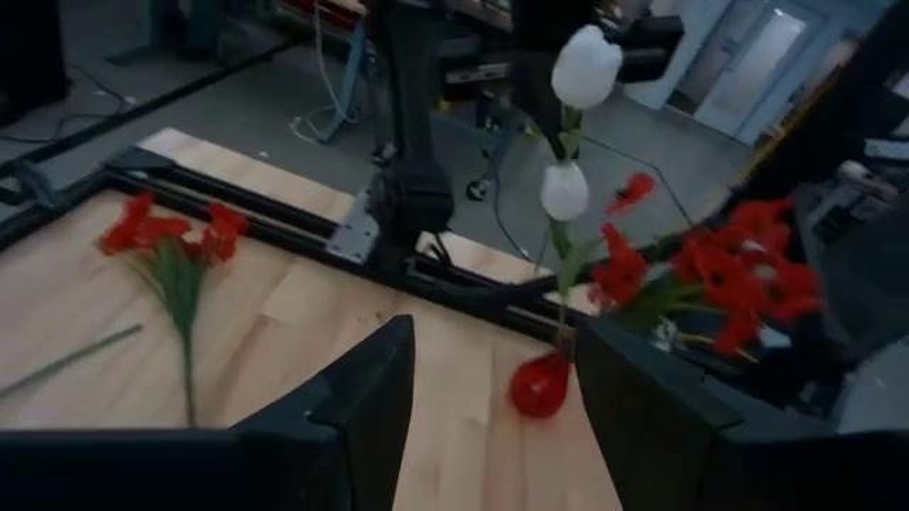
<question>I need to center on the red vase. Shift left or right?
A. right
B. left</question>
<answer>A.</answer>
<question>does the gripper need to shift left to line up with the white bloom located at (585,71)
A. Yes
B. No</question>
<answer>B.</answer>
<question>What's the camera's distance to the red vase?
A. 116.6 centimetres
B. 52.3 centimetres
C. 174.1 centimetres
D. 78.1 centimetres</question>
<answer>B.</answer>
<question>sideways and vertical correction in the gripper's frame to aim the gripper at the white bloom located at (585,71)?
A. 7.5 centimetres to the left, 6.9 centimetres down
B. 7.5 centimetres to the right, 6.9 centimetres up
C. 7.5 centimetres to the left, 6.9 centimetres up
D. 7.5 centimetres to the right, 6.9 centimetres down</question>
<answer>B.</answer>
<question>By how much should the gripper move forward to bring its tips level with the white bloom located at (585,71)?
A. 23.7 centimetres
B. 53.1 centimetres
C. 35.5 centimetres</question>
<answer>A.</answer>
